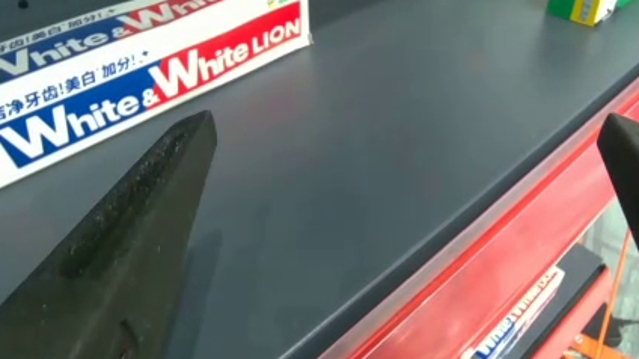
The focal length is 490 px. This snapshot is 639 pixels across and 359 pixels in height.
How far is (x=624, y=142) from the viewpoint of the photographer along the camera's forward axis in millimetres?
108

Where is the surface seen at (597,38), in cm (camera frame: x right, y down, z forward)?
(16.6, -8.4, 27.4)

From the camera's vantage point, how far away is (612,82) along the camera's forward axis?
0.243 metres

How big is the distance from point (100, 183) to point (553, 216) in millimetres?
196

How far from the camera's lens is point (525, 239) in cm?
19.5

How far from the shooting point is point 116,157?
23.0 cm

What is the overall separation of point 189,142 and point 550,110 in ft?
0.600

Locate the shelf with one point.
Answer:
(383, 183)

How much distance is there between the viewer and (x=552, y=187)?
0.200 meters

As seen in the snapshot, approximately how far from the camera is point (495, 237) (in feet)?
0.606

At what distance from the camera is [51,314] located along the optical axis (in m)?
0.074

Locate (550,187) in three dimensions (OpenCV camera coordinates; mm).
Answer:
(98, 4, 199)

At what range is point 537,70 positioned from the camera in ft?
0.825
